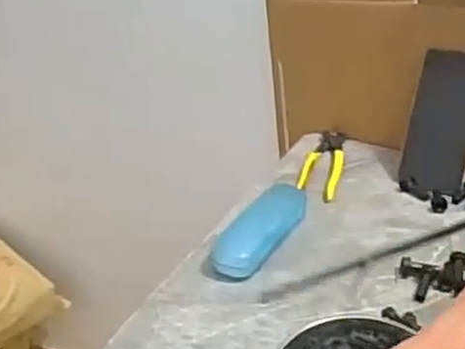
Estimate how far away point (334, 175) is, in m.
0.887
